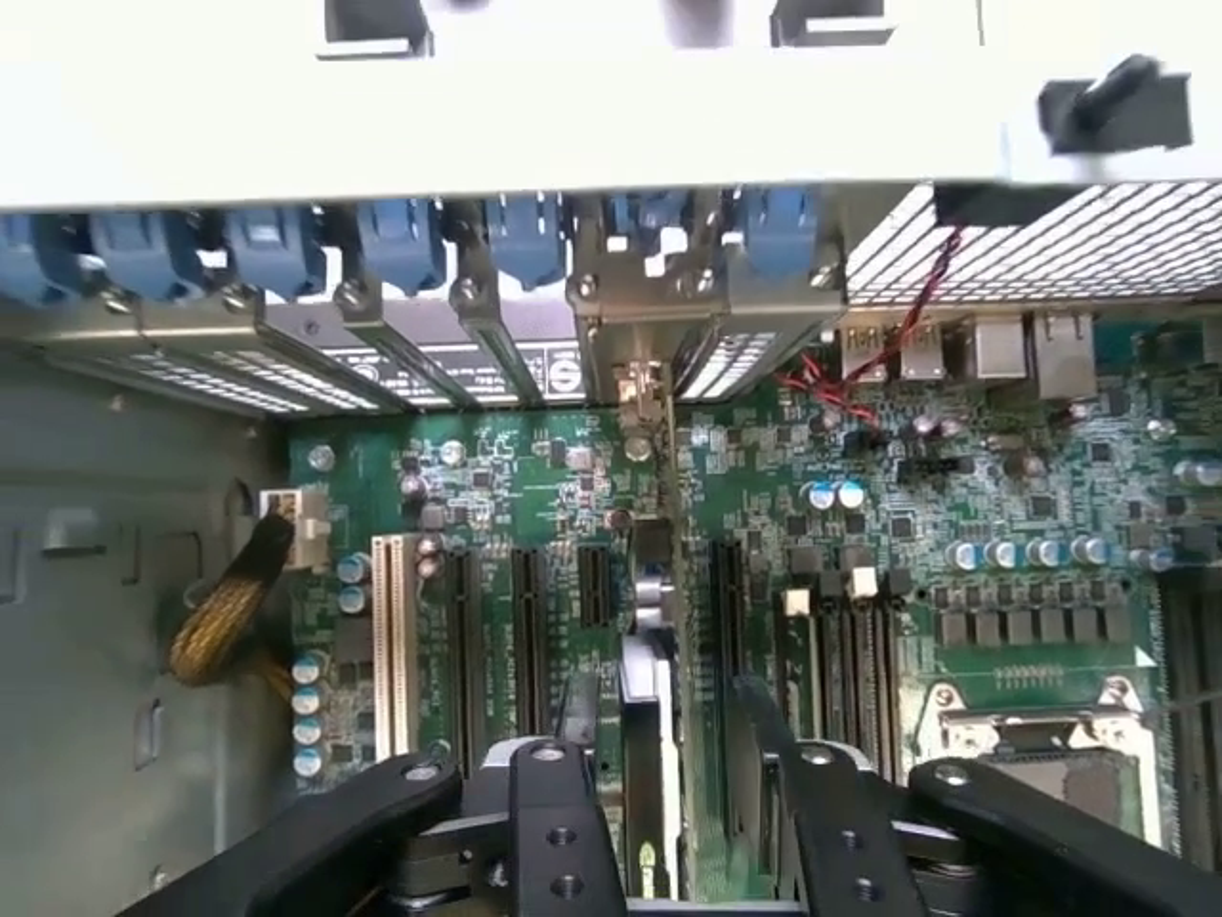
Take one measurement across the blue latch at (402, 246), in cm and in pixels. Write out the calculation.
Physical span: about 1.2 cm
Edge pixels: (365, 253), (441, 240)
Span in pixels = sqrt((441 - 365)^2 + (253 - 240)^2) = 77 px
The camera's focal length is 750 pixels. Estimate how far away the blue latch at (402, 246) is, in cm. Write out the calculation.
Depth = focal length * physical span / span in pixels = 750 * 1.2 / 77 = 11.7 cm
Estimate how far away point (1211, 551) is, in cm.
23.6
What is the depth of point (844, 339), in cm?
22.3
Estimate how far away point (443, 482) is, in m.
0.238
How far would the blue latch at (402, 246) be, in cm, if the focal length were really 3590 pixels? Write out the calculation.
Depth = focal length * physical span / span in pixels = 3590 * 1.2 / 77 = 55.9 cm
